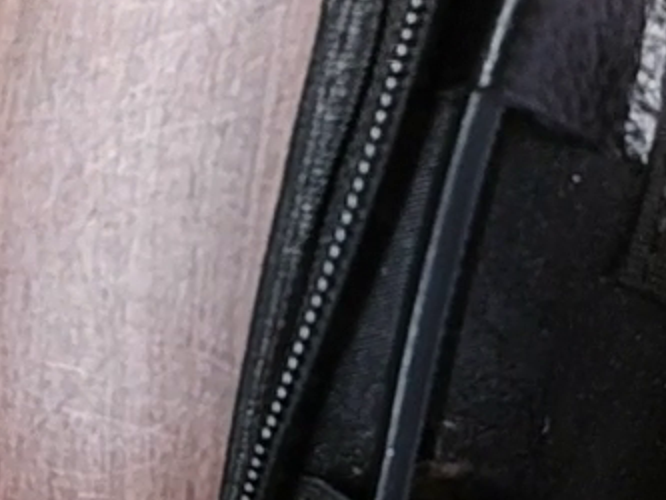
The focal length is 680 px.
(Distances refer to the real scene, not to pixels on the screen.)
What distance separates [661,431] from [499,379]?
0.025m

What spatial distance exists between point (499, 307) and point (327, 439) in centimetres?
2.6

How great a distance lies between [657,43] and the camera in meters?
0.071

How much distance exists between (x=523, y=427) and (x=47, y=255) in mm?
65

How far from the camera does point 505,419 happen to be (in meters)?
0.079

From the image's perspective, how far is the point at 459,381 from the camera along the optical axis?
0.254ft

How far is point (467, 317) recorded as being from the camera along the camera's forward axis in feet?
0.252

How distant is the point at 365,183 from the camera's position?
0.239 feet

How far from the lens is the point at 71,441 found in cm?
8.8

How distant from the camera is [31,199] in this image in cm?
8.3

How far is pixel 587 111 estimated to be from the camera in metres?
0.071

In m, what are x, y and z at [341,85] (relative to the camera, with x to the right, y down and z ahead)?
(0.001, -0.018, 0.073)

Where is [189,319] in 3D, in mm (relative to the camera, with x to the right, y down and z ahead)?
(-18, 9, 85)

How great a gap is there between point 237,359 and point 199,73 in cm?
3.6

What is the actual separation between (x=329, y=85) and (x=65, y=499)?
6.8cm

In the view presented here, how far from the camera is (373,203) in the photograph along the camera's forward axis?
0.073 meters

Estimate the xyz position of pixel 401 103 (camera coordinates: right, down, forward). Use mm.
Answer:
(7, -16, 70)

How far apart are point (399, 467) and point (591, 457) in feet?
0.085
